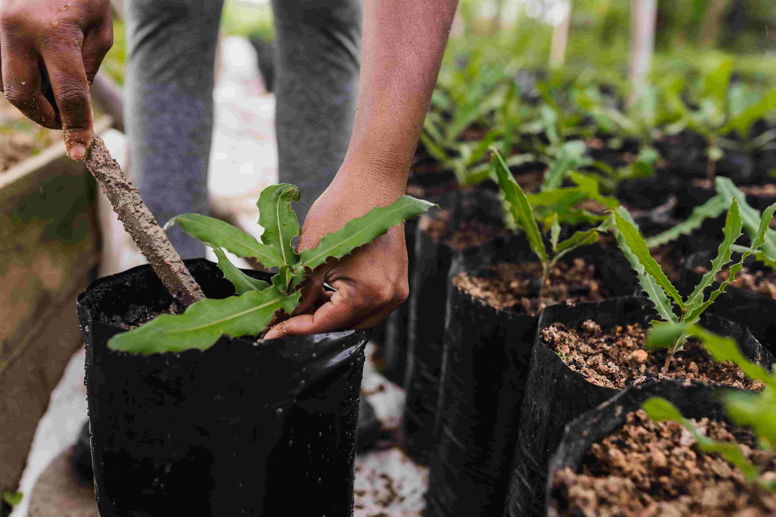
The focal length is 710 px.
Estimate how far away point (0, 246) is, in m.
0.651
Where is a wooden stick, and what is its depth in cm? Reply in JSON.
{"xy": [142, 225], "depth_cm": 45.8}
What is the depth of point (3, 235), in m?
0.655
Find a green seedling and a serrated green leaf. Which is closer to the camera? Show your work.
Green seedling: pixel (250, 288), depth: about 45.0 cm
Serrated green leaf: pixel (207, 322), depth: about 37.5 cm
Depths: 37.5 < 45.0
Closer: serrated green leaf
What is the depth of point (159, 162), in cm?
67.6
